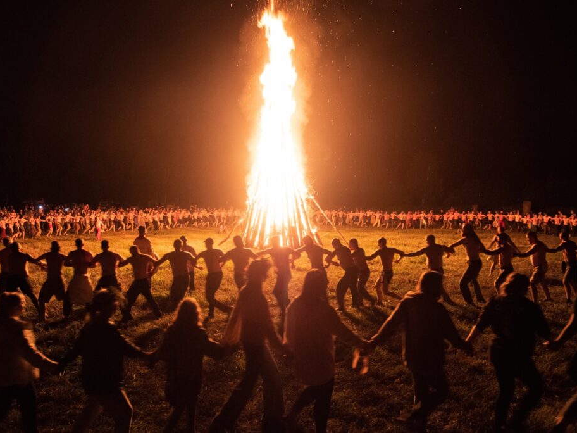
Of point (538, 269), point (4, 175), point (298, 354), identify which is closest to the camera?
point (298, 354)

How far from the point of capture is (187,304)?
15.9 feet

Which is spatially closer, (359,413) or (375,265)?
(359,413)

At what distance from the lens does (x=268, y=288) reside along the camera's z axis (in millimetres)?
13812

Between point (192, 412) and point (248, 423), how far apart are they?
137cm

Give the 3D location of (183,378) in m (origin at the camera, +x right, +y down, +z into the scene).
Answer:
(-1.10, 1.70, 4.76)

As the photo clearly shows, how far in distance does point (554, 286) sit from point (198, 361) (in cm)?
1309

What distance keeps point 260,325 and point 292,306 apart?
1.43ft

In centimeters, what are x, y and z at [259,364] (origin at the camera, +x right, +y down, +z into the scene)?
(-33, 171, 525)

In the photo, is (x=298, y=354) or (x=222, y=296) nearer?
(x=298, y=354)

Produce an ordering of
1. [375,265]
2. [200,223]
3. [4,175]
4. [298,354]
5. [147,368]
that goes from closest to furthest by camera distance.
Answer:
[298,354], [147,368], [375,265], [200,223], [4,175]

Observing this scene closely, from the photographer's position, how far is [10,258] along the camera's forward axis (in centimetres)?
951

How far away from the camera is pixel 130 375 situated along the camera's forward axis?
7.45 m

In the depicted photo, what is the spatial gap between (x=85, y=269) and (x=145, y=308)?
6.62 feet

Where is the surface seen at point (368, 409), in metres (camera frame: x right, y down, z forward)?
(1.12, 2.70, 6.41)

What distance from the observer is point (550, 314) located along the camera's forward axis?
10.7m

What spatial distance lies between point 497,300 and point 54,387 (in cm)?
648

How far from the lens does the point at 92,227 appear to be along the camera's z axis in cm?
3519

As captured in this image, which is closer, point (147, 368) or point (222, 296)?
point (147, 368)

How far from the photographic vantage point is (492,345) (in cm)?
530

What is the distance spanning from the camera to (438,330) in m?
5.15

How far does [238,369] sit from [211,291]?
2699mm

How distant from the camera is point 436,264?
36.5 ft
